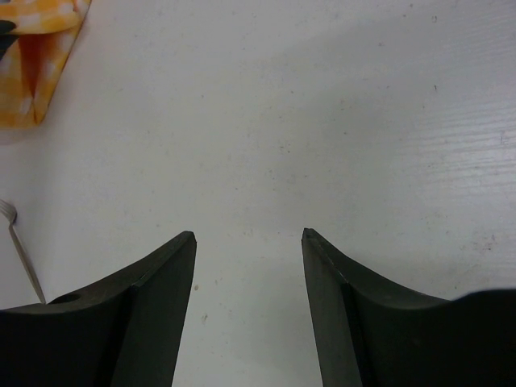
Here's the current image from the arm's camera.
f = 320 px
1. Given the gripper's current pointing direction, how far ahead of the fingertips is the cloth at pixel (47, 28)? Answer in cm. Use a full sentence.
The approach depth from the fingertips to the cloth at pixel (47, 28) is about 35.1 centimeters.
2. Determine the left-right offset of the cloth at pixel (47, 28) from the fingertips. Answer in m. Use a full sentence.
The left-right offset of the cloth at pixel (47, 28) with respect to the end effector is 0.270 meters to the left.
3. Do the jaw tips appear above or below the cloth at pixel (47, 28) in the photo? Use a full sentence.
In the photo, the jaw tips are below the cloth at pixel (47, 28).
